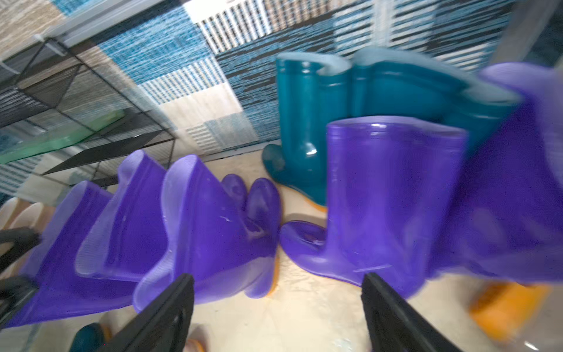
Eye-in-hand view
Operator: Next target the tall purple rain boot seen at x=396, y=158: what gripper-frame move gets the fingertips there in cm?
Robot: 13.3 centimeters right, 0.2 centimeters up and 15.0 centimeters forward, relative to the hand.
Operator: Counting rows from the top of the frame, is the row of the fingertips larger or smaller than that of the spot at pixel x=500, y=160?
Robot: The row number is larger for the fingertips.
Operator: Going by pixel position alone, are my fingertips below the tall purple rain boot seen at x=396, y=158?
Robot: Yes.
